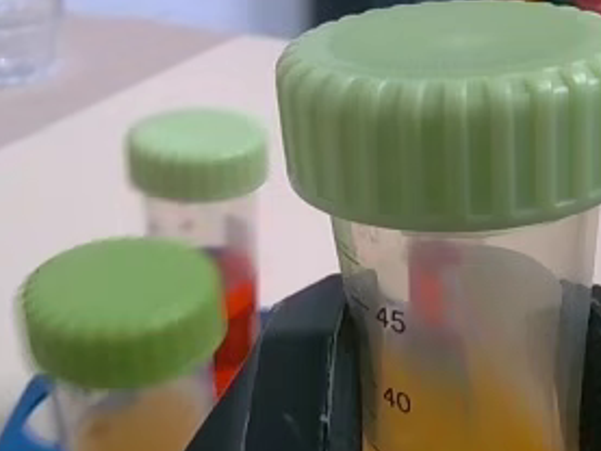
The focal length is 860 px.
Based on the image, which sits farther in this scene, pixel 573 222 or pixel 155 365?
pixel 155 365

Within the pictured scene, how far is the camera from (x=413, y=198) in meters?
0.068

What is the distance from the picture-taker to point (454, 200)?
0.220 feet

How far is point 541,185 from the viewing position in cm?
6.6

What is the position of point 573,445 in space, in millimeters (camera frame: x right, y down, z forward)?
(29, 23, 88)

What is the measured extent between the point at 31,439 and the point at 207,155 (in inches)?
3.76

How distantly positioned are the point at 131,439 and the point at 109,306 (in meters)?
0.026

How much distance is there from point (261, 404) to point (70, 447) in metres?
0.100

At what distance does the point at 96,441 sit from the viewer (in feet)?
0.509

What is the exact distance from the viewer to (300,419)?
6.9 cm

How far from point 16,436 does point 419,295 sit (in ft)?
0.625

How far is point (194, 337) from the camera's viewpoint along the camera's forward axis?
0.151 m

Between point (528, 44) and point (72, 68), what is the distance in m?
0.630

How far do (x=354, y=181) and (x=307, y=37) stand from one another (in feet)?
0.063

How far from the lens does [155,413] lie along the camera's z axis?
15.4 centimetres

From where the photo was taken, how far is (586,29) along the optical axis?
0.076 meters

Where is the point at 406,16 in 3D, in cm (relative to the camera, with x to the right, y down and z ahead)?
(1.1, -2.1, 8.6)

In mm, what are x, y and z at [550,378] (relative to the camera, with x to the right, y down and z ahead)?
(24, 15, 81)

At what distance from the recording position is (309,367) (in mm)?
76
